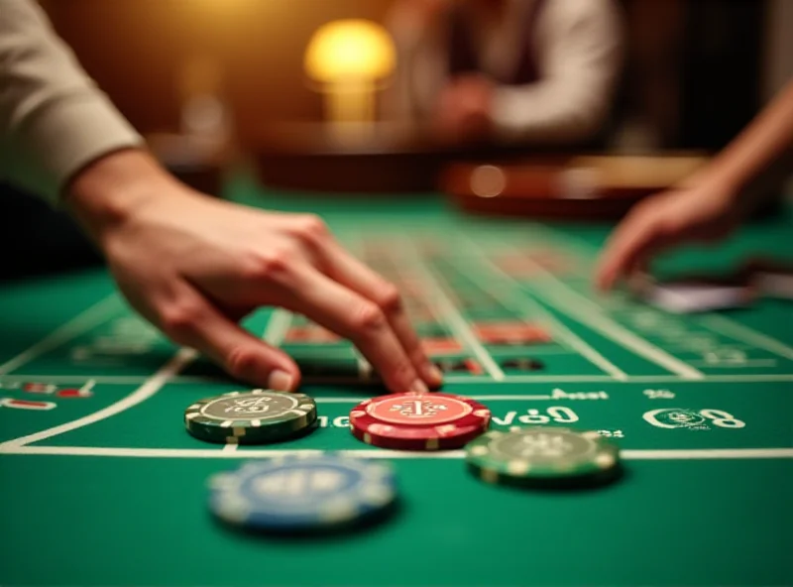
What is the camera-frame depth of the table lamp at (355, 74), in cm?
204.0
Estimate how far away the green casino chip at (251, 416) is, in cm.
24.6
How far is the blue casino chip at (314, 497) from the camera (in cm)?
18.7
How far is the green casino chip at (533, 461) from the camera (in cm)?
21.3
